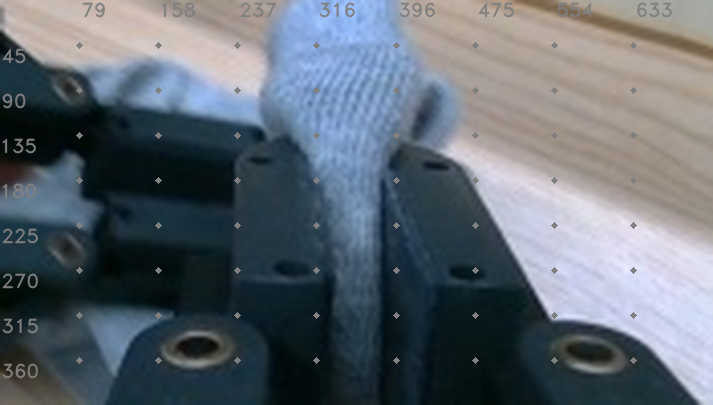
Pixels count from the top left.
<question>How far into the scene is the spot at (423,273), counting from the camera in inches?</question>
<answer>~3.1 in</answer>
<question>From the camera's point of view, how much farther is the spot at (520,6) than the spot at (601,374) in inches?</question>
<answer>~5.7 in</answer>
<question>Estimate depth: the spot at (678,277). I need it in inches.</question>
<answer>~6.4 in</answer>
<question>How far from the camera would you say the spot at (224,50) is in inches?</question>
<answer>~8.9 in</answer>
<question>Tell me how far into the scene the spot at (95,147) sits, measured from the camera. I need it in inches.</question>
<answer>~6.1 in</answer>
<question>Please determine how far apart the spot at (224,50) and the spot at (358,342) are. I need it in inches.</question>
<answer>~5.8 in</answer>
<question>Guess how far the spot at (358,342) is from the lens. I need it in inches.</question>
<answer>~3.7 in</answer>
